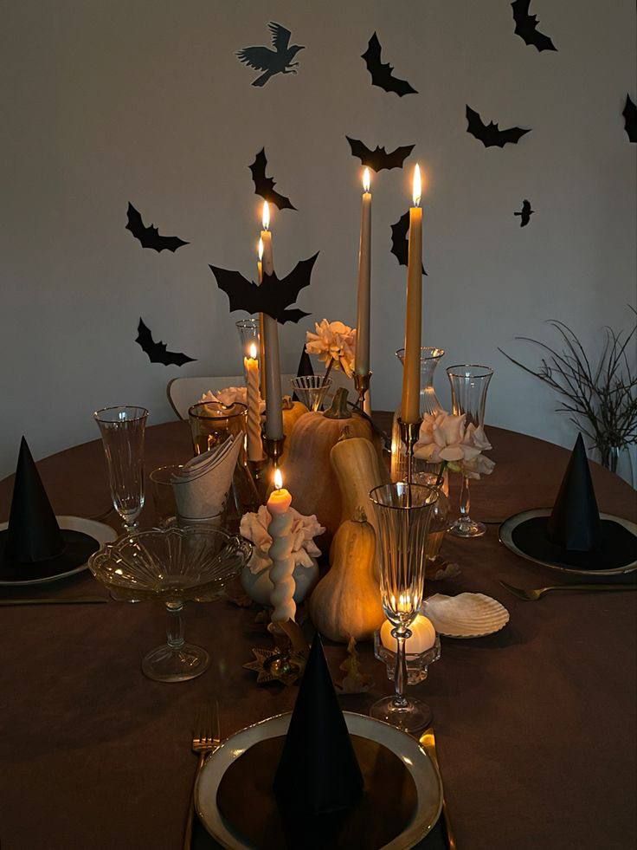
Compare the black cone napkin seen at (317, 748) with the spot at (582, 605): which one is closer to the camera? The black cone napkin seen at (317, 748).
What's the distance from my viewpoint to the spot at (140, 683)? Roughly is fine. ~137 cm.
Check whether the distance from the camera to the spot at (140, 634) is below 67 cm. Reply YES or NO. NO.
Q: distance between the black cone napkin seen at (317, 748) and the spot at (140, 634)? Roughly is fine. ~37 cm.
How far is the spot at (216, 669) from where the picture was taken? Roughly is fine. ~139 cm.
